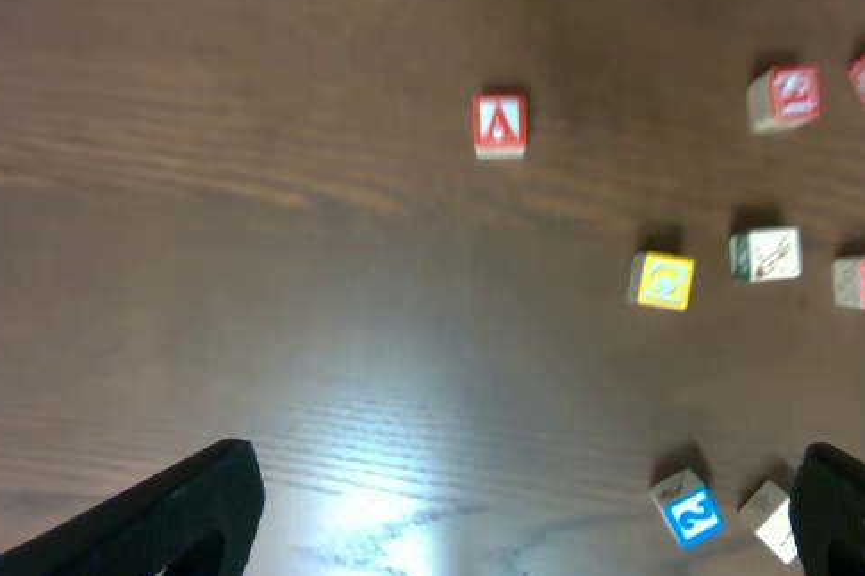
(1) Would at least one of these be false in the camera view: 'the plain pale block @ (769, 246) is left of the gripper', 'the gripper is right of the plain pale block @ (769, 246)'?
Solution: Yes.
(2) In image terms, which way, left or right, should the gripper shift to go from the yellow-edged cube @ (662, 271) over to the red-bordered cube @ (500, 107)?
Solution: Left.
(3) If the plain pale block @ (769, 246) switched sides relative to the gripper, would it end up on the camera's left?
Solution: Yes.
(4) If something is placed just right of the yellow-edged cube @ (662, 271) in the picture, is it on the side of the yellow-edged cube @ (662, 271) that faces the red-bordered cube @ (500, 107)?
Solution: No.
